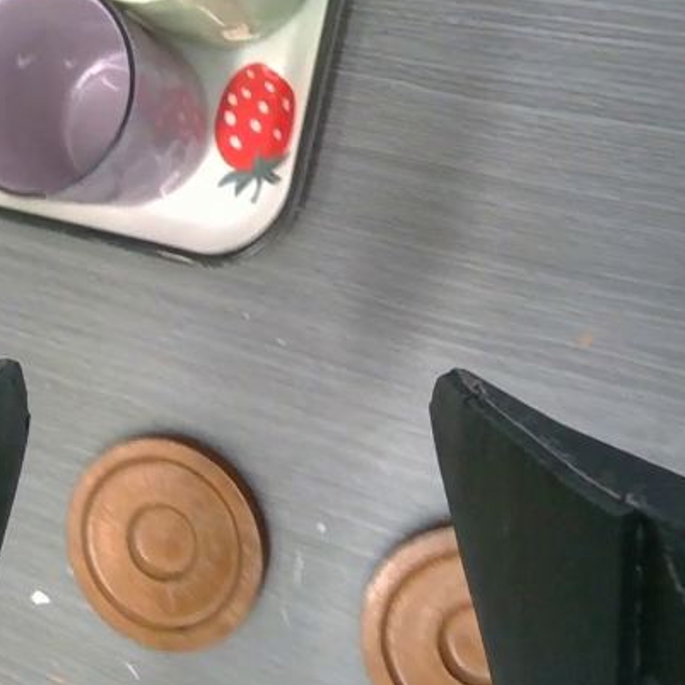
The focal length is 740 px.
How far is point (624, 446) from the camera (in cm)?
31.0
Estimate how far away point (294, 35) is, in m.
0.348
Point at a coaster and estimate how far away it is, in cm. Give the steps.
Position in the image: (163, 526)
Edge pixels: (165, 439), (165, 649)
Size in the image = 649 - 439 = 210 px
True size ≈ 10.9 cm
Distance = focal length * true size / size in the image = 740 * 10.9 / 210 = 38.4 cm
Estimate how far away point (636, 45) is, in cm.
30.3
